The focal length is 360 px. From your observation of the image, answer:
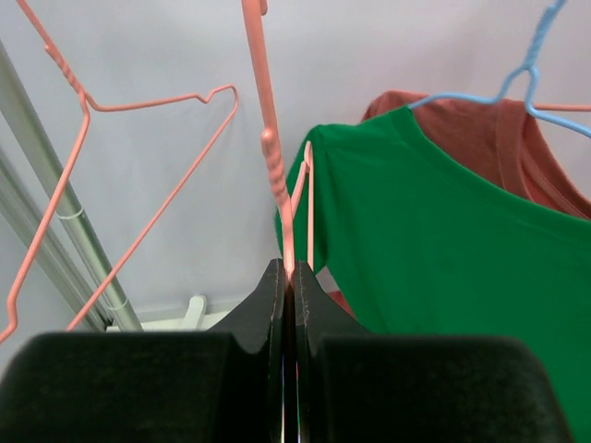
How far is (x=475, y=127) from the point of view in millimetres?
327

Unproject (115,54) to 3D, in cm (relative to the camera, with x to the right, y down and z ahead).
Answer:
(-20.7, -19.4, 40.7)

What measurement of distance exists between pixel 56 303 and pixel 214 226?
0.943 feet

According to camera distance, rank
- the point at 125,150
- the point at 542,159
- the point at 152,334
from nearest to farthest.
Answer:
the point at 152,334, the point at 542,159, the point at 125,150

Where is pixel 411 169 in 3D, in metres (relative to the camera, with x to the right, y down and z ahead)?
(0.102, -0.049, 0.321)

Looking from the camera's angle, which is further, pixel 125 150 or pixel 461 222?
pixel 125 150

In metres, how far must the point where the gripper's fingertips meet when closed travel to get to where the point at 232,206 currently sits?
0.44

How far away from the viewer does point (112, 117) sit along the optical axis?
1.489 ft

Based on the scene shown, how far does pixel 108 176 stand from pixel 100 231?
0.11 m

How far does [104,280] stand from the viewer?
36.0 cm

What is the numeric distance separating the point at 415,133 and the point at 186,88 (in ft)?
0.94

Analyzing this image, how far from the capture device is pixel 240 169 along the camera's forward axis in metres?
0.53

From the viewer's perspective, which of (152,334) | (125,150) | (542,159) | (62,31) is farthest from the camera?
(125,150)

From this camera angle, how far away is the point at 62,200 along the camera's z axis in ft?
1.00

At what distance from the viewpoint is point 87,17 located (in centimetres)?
38.1

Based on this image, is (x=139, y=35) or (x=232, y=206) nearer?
(x=139, y=35)

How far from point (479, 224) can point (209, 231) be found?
1.400 ft

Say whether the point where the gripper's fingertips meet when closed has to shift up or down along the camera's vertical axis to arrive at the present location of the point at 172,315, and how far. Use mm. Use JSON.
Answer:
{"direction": "down", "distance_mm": 159}

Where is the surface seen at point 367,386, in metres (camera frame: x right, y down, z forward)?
(0.006, 0.014, 0.031)

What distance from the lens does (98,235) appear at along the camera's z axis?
1.885ft

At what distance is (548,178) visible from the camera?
0.30 metres

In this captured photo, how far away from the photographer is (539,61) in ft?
1.58

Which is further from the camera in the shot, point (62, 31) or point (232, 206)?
point (232, 206)

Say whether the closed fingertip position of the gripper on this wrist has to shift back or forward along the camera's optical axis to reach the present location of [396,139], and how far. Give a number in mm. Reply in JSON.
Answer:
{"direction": "forward", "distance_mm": 173}

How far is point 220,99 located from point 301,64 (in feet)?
0.36

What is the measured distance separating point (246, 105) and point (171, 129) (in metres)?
0.10

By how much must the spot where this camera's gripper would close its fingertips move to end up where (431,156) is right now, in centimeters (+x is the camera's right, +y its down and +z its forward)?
(11.5, -7.7, 15.2)
